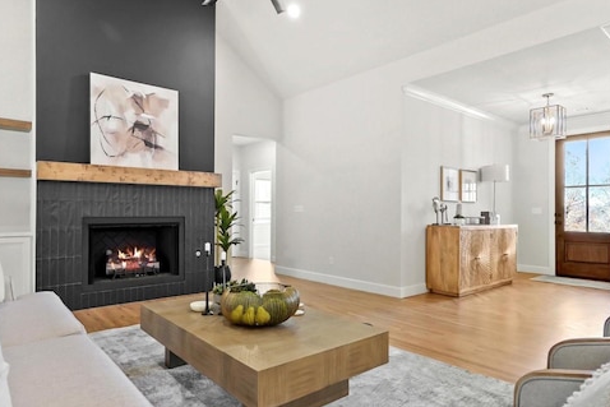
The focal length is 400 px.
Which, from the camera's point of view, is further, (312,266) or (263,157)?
(263,157)

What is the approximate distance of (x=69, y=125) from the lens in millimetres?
4017

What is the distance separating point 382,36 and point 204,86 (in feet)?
7.08

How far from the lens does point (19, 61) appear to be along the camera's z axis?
405cm

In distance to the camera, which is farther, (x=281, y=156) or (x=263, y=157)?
(x=263, y=157)

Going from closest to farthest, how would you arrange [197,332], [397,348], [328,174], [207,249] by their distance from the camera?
[197,332], [207,249], [397,348], [328,174]

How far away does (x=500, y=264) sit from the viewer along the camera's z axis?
5675 mm

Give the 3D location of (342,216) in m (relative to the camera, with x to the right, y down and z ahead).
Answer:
(0.52, 0.19, 5.63)

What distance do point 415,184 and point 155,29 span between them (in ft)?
11.7

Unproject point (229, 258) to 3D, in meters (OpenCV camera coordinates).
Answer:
(-1.22, 0.89, 6.39)

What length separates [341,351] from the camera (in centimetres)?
172

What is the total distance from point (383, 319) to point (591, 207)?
4.67 m

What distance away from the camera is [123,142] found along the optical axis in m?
4.25

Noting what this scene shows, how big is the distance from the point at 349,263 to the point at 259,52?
3.24 meters

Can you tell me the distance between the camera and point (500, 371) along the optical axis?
250cm

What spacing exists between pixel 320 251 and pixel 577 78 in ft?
12.3

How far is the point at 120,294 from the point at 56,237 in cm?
85

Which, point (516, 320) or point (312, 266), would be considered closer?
point (516, 320)

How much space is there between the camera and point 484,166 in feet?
20.8

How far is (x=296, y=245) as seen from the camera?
20.9 feet

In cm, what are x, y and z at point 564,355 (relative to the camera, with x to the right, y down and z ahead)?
(92, 54, 145)

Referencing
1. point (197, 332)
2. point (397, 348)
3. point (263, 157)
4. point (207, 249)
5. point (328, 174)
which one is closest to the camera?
point (197, 332)

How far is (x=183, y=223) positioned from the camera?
4711 millimetres
